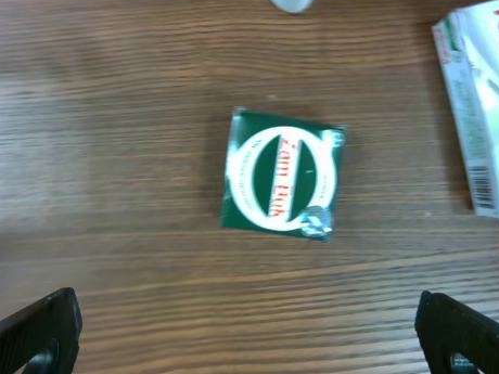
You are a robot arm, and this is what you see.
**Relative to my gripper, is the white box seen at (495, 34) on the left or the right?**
right

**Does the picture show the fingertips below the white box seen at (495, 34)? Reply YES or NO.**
YES

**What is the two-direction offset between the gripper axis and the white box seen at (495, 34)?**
right by 12.8 cm and up by 6.4 cm

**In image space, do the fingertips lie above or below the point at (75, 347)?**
above

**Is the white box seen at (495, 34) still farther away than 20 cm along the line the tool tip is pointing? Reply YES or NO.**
NO

